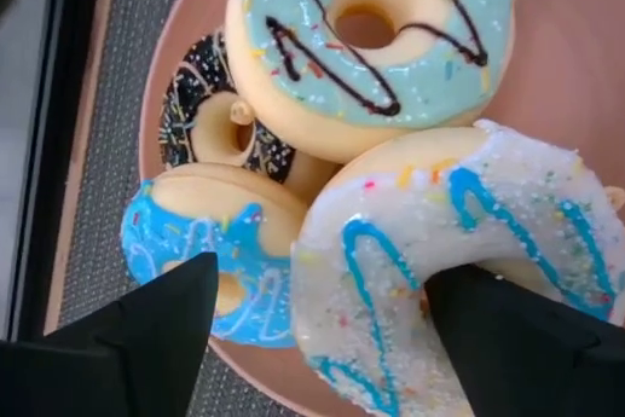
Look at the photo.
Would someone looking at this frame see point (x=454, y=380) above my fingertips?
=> no
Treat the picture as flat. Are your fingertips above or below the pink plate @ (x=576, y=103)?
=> below
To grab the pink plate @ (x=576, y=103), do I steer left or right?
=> right
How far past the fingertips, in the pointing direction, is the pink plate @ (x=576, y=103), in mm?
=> 15
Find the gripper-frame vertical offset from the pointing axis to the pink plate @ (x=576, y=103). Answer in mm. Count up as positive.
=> 45
